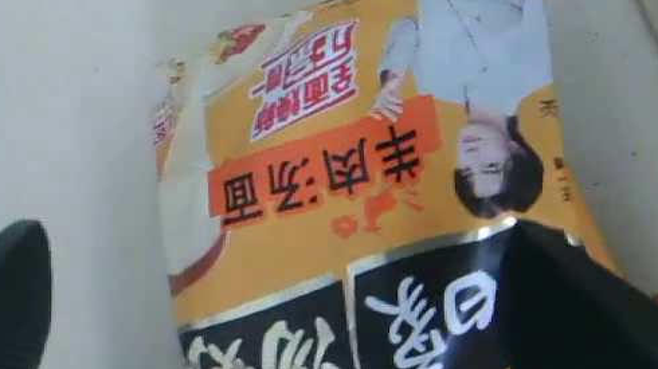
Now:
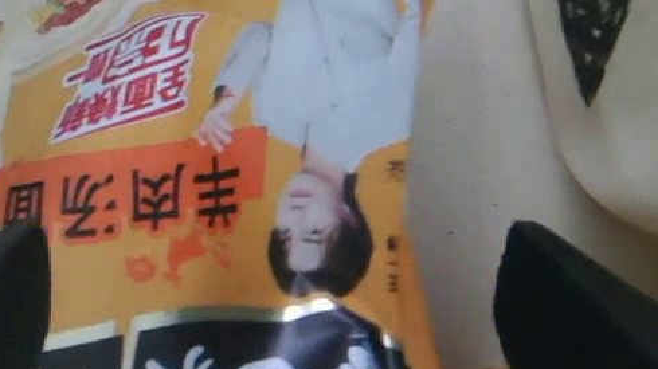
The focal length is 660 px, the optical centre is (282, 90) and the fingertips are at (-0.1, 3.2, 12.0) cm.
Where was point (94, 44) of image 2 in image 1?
[268, 62]
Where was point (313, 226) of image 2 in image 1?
[489, 161]
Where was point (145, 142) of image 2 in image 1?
[329, 127]
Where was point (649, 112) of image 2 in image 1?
out of view
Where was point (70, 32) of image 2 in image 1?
[245, 58]
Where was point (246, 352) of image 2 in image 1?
[451, 271]
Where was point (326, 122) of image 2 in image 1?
[480, 81]
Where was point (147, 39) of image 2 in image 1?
[313, 48]
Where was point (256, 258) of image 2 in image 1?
[444, 197]
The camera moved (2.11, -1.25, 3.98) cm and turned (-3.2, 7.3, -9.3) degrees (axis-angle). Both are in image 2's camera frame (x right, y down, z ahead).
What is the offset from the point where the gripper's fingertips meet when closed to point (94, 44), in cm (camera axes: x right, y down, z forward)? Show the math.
In image 1: (268, 62)
Lens distortion: small
Corrected for the turn = (268, 62) rotated by (3.2, -7.3, 9.3) degrees = (191, 16)
Shift in x = 191 - 94 = 97 px
Pixels from centre = 191 - 282 = -91 px
Depth = (focal length × move right - pixels from centre × move ahead) / shift = (660 × 2.11 - (-91) × 3.98) / 97 = (1392.6 - (-362.18)) / 97 = 1754.78 / 97 = 18.1 cm
Right of the camera = (x - centre x) × depth / focal length = (94 - 282) × 18.1 / 660 = -5.2 cm
Down from the camera = (y - centre y) × depth / focal length = (44 - 90) × 18.1 / 660 = -1.3 cm
Offset = (right, down, depth) - fingertips = (-5.2, -1.3, 18.1) - (-0.1, 3.2, 12.0) = (-5.1, -4.5, 6.1) cm
Is that point where the fingertips would close? no
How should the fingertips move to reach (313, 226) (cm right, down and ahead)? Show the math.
In image 1: (489, 161)
Lens distortion: small
Corrected for the turn = (489, 161) rotated by (3.2, -7.3, 9.3) degrees = (389, 147)
Shift in y = 147 - 226 = -79 px
Pixels from centre = 147 - 90 = 57 px
Depth = (focal length × move down - pixels from centre × move ahead) / shift = (660 × (-1.25) - 57 × 3.98) / (-79) = (-825 - 226.86) / (-79) = -1051.86 / (-79) = 13.3 cm
Right of the camera = (x - centre x) × depth / focal length = (313 - 282) × 13.3 / 660 = 0.6 cm
Down from the camera = (y - centre y) × depth / focal length = (226 - 90) × 13.3 / 660 = 2.7 cm
Offset = (right, down, depth) - fingertips = (0.6, 2.7, 13.3) - (-0.1, 3.2, 12.0) = (0.7, -0.5, 1.3) cm
Is that point where the fingertips would close? maybe
